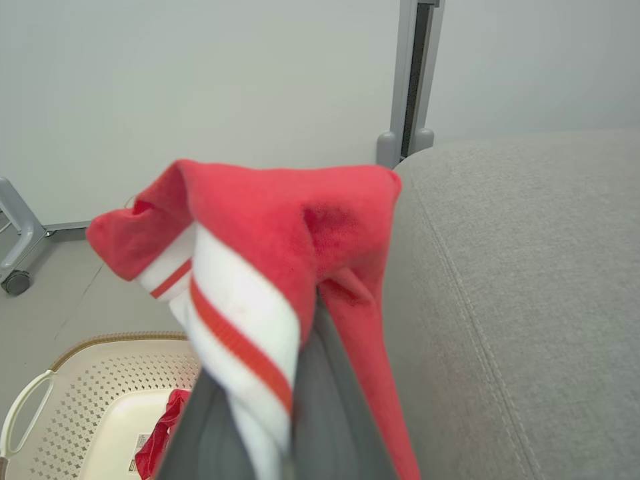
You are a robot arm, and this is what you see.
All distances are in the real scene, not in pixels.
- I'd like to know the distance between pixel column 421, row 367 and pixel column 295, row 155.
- ~0.562m
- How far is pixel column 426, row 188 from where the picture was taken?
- ~0.387m
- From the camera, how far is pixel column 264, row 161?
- ~0.740m
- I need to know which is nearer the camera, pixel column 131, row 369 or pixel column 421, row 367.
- Pixel column 421, row 367
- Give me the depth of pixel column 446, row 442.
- ~0.238m
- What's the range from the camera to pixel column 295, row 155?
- ~0.740m
